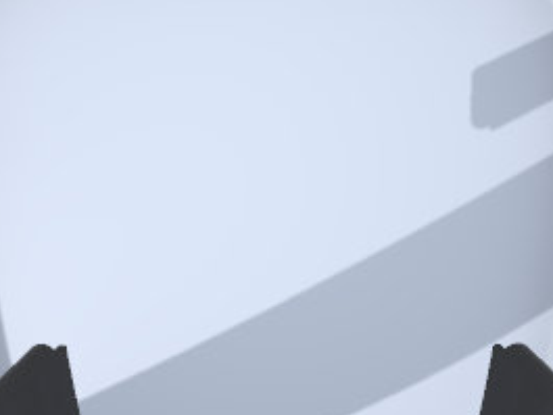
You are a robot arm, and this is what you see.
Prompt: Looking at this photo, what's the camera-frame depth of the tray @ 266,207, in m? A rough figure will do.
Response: about 0.16 m

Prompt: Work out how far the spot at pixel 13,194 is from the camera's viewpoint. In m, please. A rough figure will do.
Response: about 0.16 m

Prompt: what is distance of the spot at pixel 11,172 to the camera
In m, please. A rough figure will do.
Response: about 0.16 m

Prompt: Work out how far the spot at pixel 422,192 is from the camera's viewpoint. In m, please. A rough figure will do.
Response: about 0.16 m

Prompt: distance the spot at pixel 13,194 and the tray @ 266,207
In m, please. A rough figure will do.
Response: about 0.10 m

